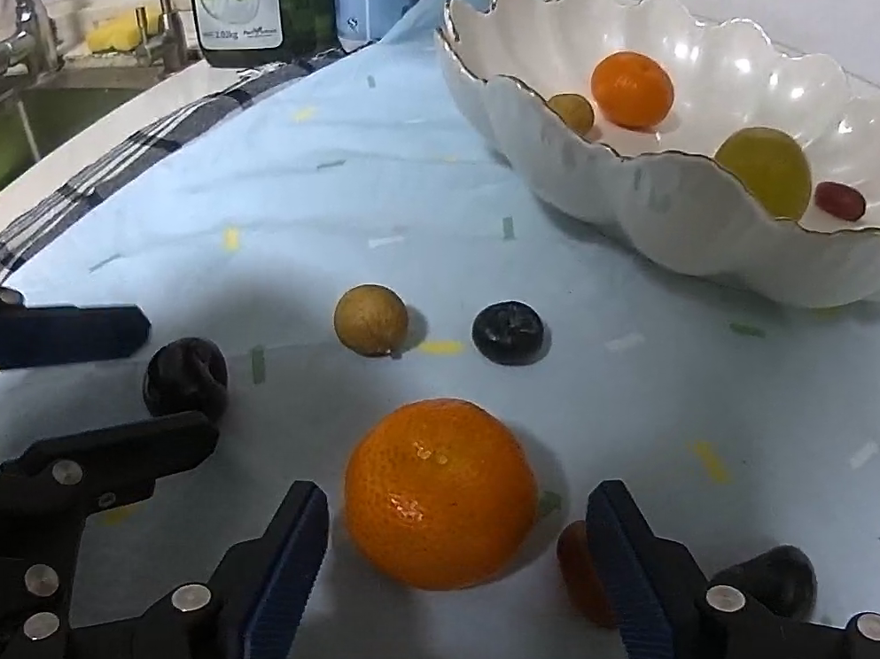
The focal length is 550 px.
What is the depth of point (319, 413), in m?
0.16
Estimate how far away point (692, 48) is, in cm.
31.1
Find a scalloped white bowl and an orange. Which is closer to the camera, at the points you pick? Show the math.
Scalloped white bowl: at (653, 187), depth ≈ 14.6 cm
Orange: at (441, 491), depth ≈ 11.0 cm
Depths: 11.0 < 14.6
Answer: orange
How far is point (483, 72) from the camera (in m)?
0.25
